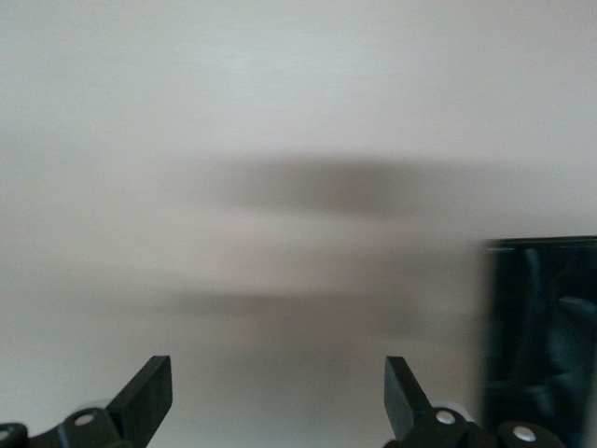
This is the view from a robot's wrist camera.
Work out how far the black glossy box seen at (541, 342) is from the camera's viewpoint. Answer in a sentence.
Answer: That's 21.4 centimetres.
